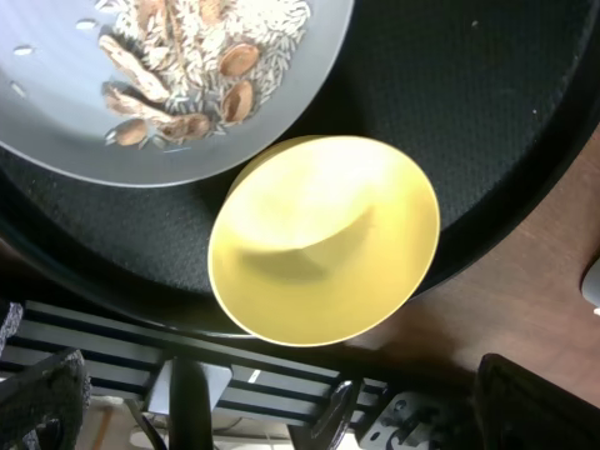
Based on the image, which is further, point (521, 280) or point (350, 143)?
point (521, 280)

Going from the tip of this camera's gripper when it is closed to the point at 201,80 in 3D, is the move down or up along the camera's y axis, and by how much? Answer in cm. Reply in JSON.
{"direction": "up", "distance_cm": 10.3}

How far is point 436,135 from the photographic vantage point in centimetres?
24.7

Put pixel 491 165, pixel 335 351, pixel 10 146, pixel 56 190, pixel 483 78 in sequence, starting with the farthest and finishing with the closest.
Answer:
pixel 335 351, pixel 491 165, pixel 483 78, pixel 56 190, pixel 10 146

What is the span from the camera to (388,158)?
0.20 metres

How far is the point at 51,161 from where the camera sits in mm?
179

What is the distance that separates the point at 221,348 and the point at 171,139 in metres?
0.14

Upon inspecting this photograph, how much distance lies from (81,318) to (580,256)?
36.9cm

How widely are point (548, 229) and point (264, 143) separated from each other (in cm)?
23.7

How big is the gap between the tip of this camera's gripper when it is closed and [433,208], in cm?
14.6

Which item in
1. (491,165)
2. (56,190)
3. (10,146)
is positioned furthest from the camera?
(491,165)

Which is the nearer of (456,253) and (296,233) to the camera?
(296,233)

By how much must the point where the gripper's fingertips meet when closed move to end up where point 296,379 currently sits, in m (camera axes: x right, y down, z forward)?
(0.003, 0.077, 0.199)

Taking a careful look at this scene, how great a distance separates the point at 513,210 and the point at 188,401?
239 millimetres

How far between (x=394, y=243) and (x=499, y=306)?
15.5cm

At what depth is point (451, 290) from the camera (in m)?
0.32

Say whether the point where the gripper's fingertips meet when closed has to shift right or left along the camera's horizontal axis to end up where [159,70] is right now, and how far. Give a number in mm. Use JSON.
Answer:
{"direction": "left", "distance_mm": 60}

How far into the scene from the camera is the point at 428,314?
321 millimetres

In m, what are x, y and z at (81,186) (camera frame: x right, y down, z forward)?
(-0.113, -0.020, 0.204)

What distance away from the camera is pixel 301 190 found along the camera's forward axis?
23.6cm

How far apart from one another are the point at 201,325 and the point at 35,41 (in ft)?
0.56

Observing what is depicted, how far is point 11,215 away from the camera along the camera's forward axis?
0.19 m

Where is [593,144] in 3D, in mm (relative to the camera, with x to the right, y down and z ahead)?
(201, -55, 287)

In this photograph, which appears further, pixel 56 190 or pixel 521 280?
pixel 521 280

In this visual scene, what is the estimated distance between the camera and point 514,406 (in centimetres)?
8.2

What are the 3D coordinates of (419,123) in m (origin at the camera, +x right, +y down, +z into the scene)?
(0.069, -0.060, 0.240)

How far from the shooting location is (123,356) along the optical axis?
24.3 cm
